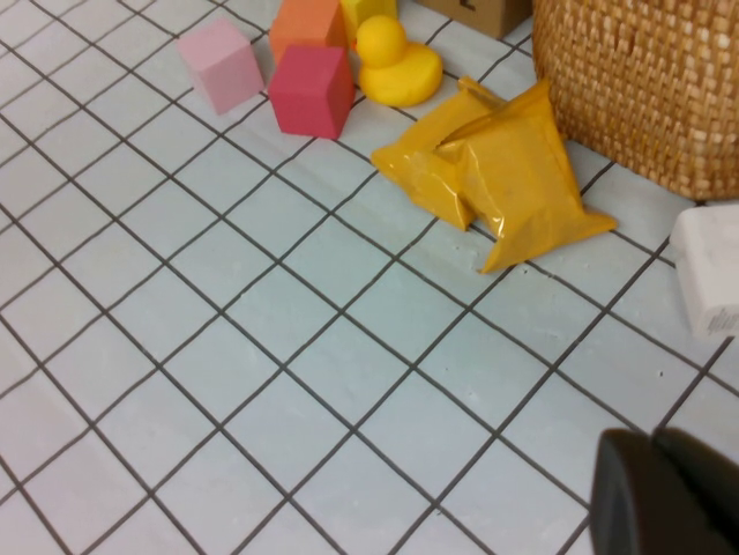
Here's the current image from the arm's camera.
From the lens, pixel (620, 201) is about 358 millimeters away.
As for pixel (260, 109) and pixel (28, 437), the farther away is pixel (260, 109).
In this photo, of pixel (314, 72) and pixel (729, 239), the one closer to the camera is pixel (729, 239).
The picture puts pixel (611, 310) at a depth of 326 millimeters.
